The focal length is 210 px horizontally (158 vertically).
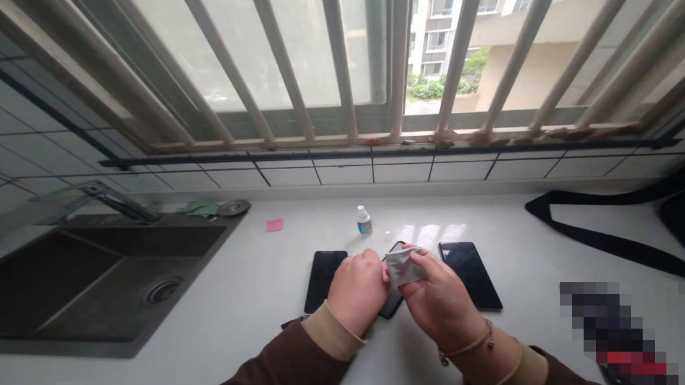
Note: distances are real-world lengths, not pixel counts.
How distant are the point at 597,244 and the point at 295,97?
0.73m

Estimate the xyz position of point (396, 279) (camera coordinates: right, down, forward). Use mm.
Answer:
(79, 172, 282)

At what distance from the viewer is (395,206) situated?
554mm

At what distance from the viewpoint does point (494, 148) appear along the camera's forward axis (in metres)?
0.45

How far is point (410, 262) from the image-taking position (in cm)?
29.8

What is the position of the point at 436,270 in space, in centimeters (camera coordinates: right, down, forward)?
(12.1, 13.4, 24.3)

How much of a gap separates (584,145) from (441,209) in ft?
1.18

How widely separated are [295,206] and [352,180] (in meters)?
0.20

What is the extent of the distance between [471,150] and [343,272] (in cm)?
44.8

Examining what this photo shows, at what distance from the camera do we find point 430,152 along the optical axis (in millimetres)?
476

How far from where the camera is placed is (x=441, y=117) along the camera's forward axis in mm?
429

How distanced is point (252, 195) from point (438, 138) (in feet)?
1.80

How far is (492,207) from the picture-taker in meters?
0.51

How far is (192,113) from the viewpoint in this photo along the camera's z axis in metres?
0.51

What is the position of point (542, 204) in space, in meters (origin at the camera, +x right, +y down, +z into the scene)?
(0.511, 0.040, 0.465)

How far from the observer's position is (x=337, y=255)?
419 millimetres

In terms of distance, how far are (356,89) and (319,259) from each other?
572 millimetres

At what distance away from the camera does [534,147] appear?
43.4 centimetres
